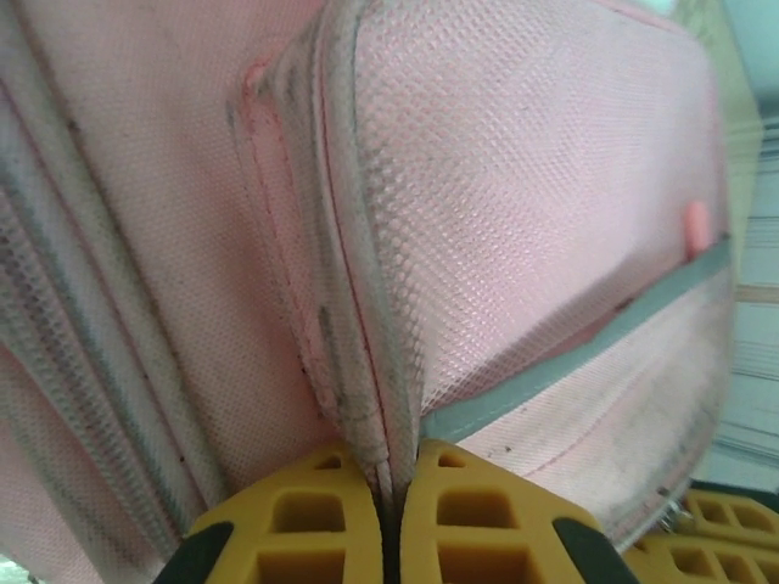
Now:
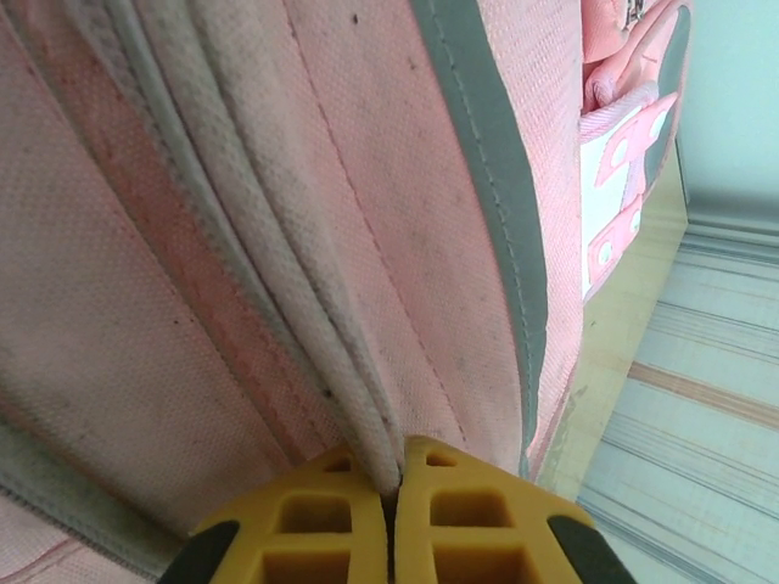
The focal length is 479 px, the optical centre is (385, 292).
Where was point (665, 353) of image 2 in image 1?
[771, 268]
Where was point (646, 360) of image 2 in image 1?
[752, 280]
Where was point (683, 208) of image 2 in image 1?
[755, 115]
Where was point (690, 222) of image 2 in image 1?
[767, 128]
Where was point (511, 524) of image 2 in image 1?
on the gripper
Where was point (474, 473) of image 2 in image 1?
on the gripper
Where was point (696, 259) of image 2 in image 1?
out of view
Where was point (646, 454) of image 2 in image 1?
[778, 375]
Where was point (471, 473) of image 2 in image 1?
on the gripper
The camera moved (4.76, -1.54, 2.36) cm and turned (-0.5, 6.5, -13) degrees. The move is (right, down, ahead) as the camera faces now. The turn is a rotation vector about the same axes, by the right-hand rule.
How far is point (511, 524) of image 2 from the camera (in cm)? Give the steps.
Match in image 1: it moves with the camera, so can't triangulate
Estimated depth: about 6.3 cm
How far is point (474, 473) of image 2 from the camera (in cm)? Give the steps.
Match in image 1: it moves with the camera, so can't triangulate
Estimated depth: about 7.6 cm
